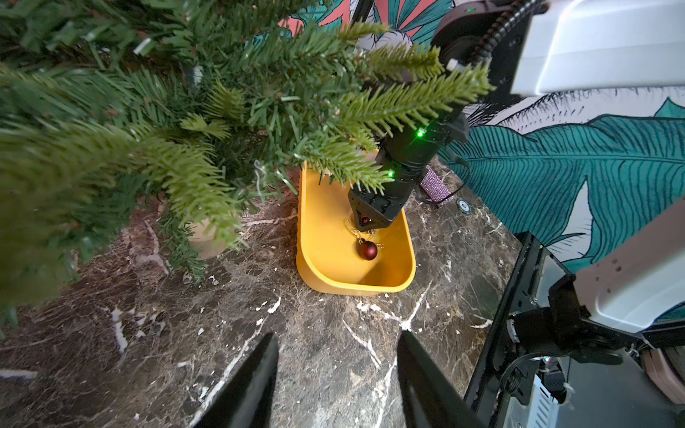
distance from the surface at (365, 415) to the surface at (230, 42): 0.349 meters.
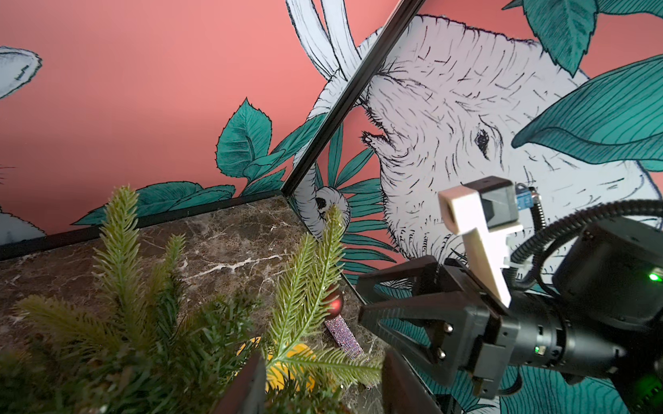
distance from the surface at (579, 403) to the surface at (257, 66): 0.908 meters.
